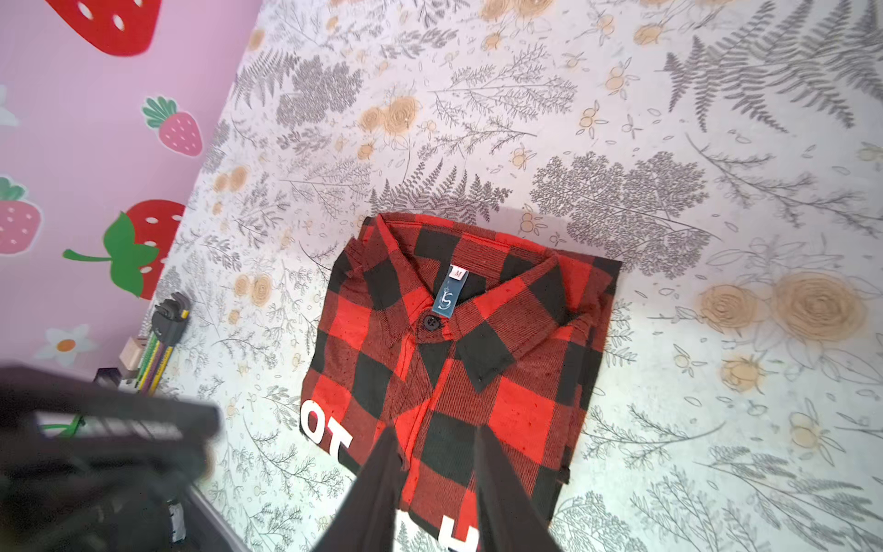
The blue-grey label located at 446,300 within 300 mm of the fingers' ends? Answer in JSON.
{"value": true}

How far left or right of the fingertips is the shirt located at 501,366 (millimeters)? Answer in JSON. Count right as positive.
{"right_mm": 48}

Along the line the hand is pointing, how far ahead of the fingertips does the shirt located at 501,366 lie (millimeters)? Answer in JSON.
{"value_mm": 107}

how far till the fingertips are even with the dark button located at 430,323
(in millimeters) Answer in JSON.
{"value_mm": 131}

